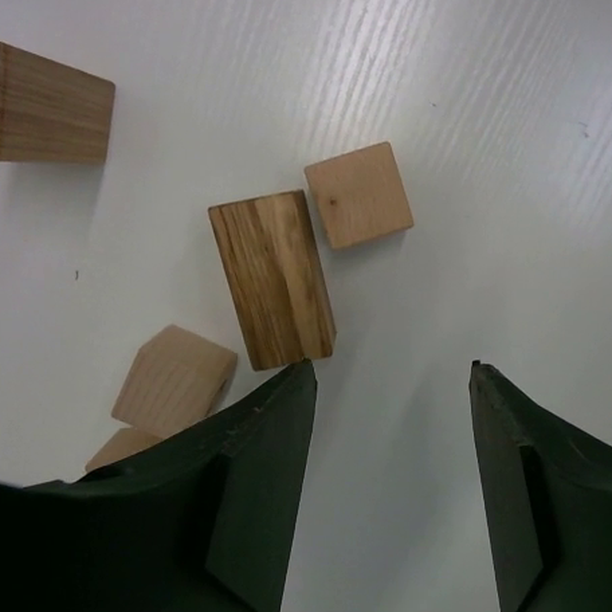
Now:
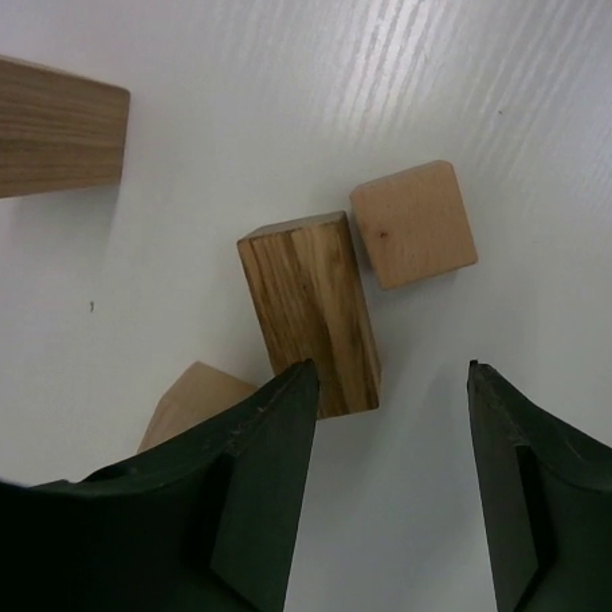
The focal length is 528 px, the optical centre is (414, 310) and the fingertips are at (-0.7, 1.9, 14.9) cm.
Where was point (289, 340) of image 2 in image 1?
[253, 295]
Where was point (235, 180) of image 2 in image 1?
[207, 161]
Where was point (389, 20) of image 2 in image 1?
[339, 27]
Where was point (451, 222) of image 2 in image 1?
[389, 191]
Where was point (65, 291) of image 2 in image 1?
[53, 259]
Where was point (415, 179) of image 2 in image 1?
[359, 156]
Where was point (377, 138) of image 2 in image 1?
[330, 127]
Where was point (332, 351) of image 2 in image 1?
[290, 304]
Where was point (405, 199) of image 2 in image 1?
[351, 172]
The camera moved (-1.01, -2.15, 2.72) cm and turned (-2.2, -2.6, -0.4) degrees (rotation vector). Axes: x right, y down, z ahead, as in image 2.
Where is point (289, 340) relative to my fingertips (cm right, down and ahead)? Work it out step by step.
Match in image 1: (253, 295)
Lens distortion: small
With the camera's turn undone = (253, 295) rotated by (2.2, 2.6, 0.4) degrees = (279, 274)
Disparity in y = 274 - 340 = -66 px
Pixels from centre = 274 - 310 = -36 px
Depth = (focal length * move down - pixels from centre * move ahead) / disparity = (528 * (-2.15) - (-36) * 2.72) / (-66) = (-1135.2 - (-97.92)) / (-66) = -1037.28 / (-66) = 15.7 cm
Right of the camera = (x - centre x) * depth / focal length = (289 - 414) * 15.7 / 528 = -3.7 cm
Down from the camera = (y - centre y) * depth / focal length = (340 - 310) * 15.7 / 528 = 0.9 cm
Offset = (right, down, depth) - fingertips = (-3.7, 0.9, 15.7) - (-0.7, 1.9, 14.9) = (-3.0, -1.0, 0.8) cm
Between the fingers? maybe
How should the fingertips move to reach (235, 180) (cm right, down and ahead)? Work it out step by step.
Match in image 1: (207, 161)
Lens distortion: small
With the camera's turn undone = (207, 161) rotated by (2.2, 2.6, 0.4) degrees = (233, 140)
Disparity in y = 140 - 180 = -40 px
Pixels from centre = 140 - 310 = -170 px
Depth = (focal length * move down - pixels from centre * move ahead) / disparity = (528 * (-2.15) - (-170) * 2.72) / (-40) = (-1135.2 - (-462.4)) / (-40) = -672.8 / (-40) = 16.8 cm
Right of the camera = (x - centre x) * depth / focal length = (235 - 414) * 16.8 / 528 = -5.7 cm
Down from the camera = (y - centre y) * depth / focal length = (180 - 310) * 16.8 / 528 = -4.1 cm
Offset = (right, down, depth) - fingertips = (-5.7, -4.1, 16.8) - (-0.7, 1.9, 14.9) = (-5.0, -6.0, 1.9) cm
Between the fingers? no
